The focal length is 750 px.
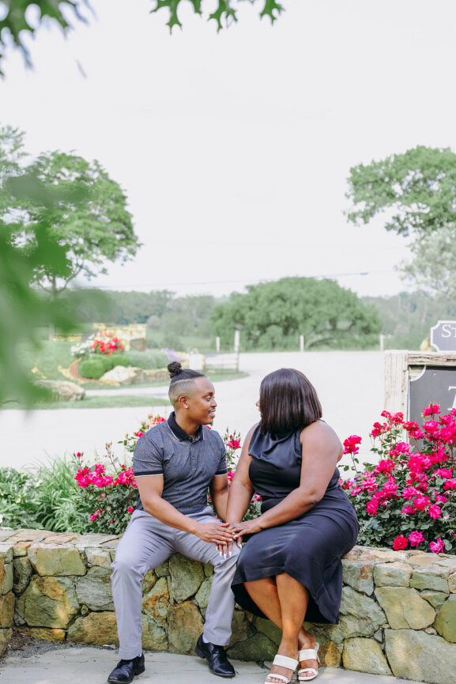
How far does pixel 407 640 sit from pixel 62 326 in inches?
110

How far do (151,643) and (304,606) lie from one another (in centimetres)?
85

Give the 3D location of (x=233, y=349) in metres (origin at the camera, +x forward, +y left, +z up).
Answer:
(35.16, -0.26, -0.37)

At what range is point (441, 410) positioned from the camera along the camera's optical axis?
5001 millimetres

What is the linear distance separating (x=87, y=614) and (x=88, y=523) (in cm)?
59

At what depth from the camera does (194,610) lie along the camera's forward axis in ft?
11.0

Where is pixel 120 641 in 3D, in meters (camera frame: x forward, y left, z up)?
(3.04, 0.44, -1.22)

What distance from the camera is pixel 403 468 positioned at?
3706mm

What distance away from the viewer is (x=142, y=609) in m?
3.41

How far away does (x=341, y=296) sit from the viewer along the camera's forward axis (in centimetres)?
4377

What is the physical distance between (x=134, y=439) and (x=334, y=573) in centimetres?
176

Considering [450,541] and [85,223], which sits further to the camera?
[450,541]

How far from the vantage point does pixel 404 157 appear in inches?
1180

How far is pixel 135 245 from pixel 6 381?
473mm

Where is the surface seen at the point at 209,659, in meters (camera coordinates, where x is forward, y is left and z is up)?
(3.10, 0.08, -1.32)

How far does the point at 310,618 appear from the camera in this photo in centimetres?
308

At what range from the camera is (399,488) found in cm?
360

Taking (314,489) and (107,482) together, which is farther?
(107,482)

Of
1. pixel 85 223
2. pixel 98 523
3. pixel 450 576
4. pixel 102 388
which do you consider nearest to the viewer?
pixel 85 223

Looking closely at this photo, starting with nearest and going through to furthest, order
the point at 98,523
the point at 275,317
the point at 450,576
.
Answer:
1. the point at 450,576
2. the point at 98,523
3. the point at 275,317

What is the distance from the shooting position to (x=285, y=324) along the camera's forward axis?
138ft

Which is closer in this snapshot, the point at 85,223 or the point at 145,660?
the point at 85,223

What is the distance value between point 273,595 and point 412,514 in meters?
0.88
